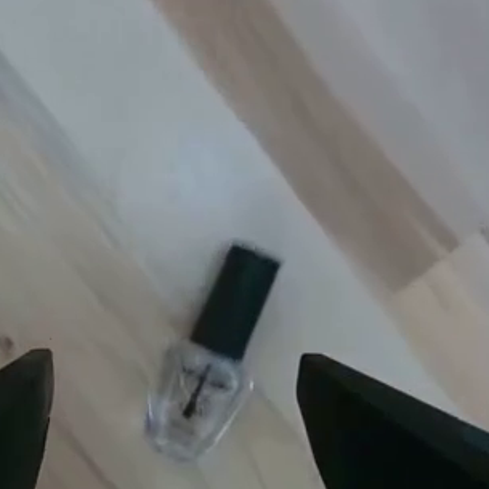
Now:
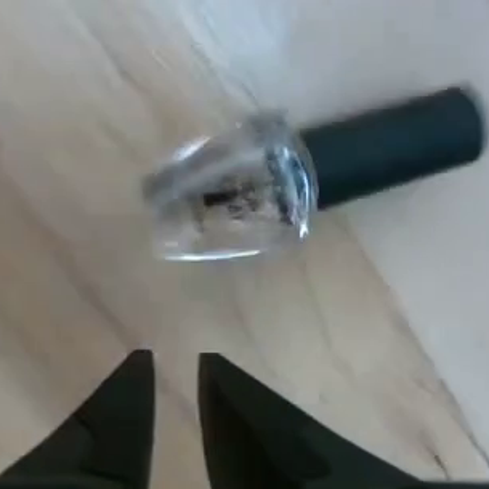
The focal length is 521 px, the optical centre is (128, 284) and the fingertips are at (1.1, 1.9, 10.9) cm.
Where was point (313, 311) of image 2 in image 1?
[256, 479]
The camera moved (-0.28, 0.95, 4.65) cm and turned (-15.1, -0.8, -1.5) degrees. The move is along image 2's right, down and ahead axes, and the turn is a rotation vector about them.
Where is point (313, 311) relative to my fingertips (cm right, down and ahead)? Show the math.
In image 1: (256, 479)
Lens distortion: small
With the camera's turn undone = (256, 479) rotated by (15.1, 0.8, 1.5) degrees = (253, 337)
Shift in x = 253 - 313 = -60 px
Pixels from centre = 253 - 128 = 125 px
Depth = (focal length · move right - pixels from centre · move ahead) / shift = (521 · (-0.28) - 125 · 4.65) / (-60) = (-145.88 - 581.25) / (-60) = -727.13 / (-60) = 12.1 cm
Right of the camera = (x - centre x) · depth / focal length = (313 - 128) · 12.1 / 521 = 4.3 cm
Down from the camera = (y - centre y) · depth / focal length = (311 - 284) · 12.1 / 521 = 0.6 cm
From the fingertips = (right, down, depth) - fingertips = (4.3, 0.6, 12.1) - (1.1, 1.9, 10.9) = (3.2, -1.3, 1.2) cm
Between the fingers? no
